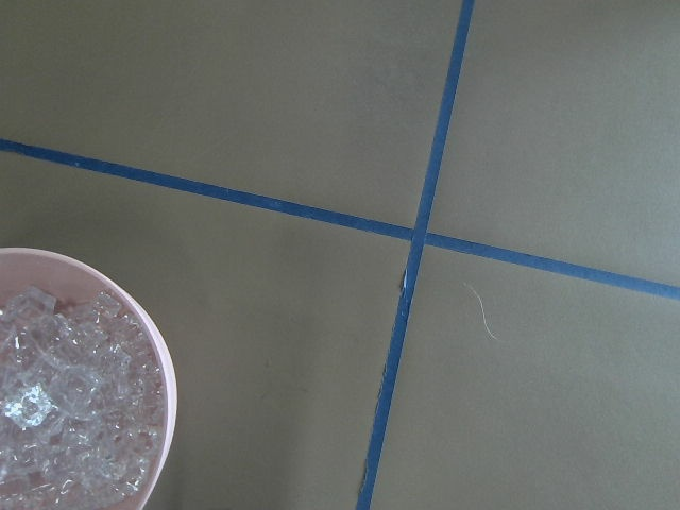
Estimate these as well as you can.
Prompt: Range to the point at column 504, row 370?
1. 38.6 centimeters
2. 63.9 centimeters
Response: 1. 38.6 centimeters

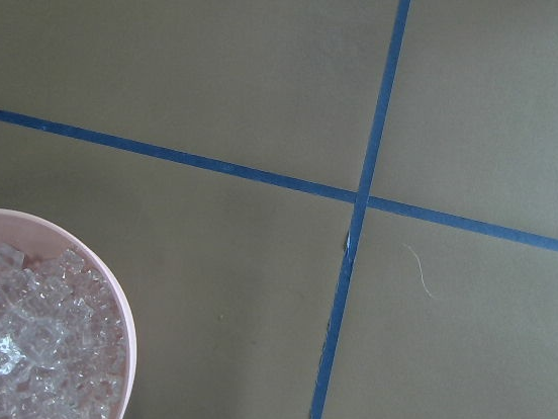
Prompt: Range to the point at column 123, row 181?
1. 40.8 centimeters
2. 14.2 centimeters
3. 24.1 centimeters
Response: 1. 40.8 centimeters

